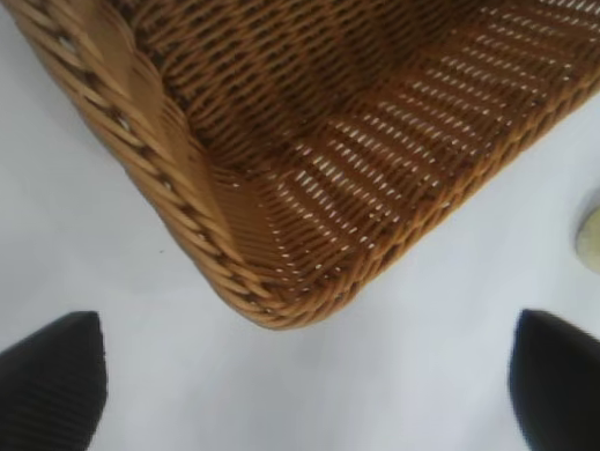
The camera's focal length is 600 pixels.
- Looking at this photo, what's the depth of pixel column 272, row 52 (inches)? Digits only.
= 10.8
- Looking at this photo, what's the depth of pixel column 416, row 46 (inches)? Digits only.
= 12.4
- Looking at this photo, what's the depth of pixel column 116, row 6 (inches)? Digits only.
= 9.2
